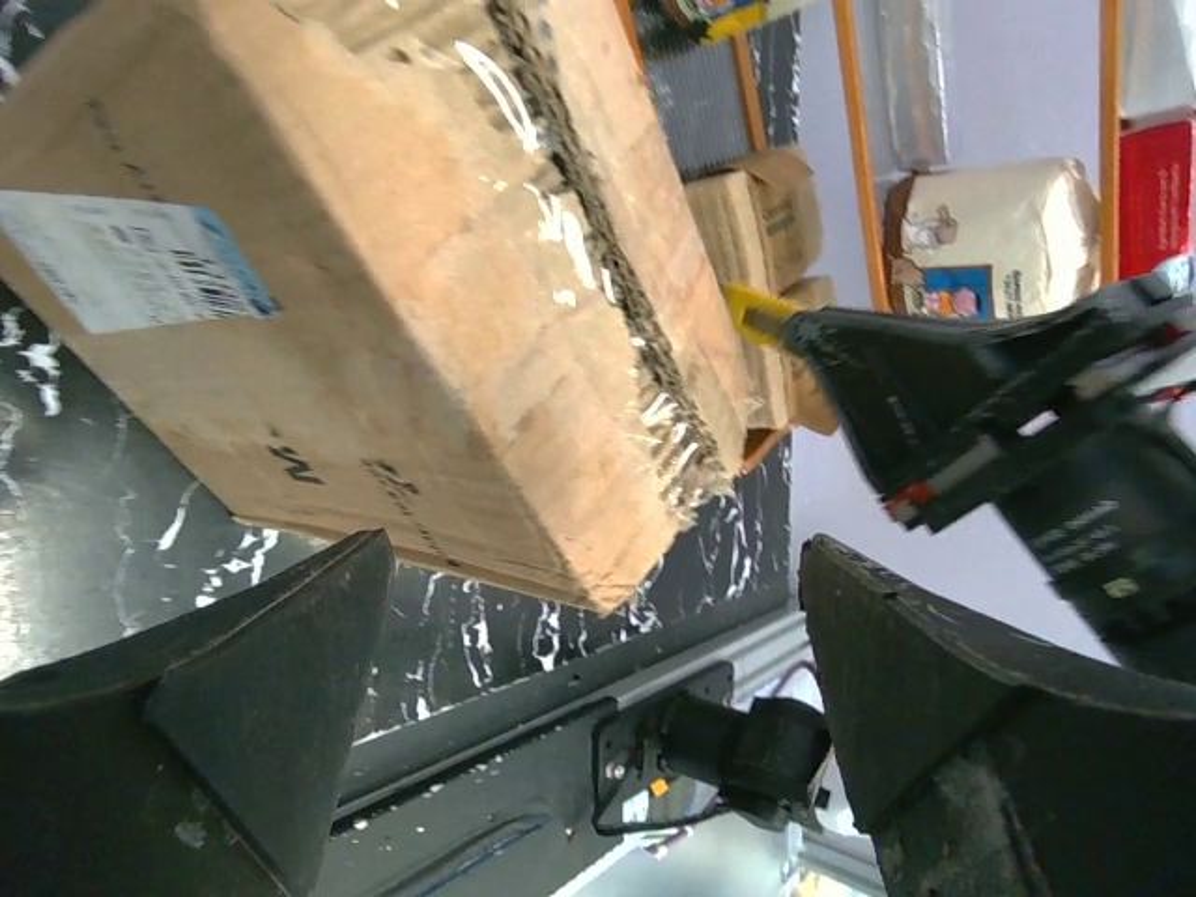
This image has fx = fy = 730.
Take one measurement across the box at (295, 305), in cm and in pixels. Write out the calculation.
True span ≈ 24.4 cm
Edge pixels: (30, 305), (724, 305)
Apparent span = 724 - 30 = 694 px
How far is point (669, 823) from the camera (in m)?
0.58
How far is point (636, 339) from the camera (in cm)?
18.8
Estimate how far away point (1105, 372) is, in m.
0.20
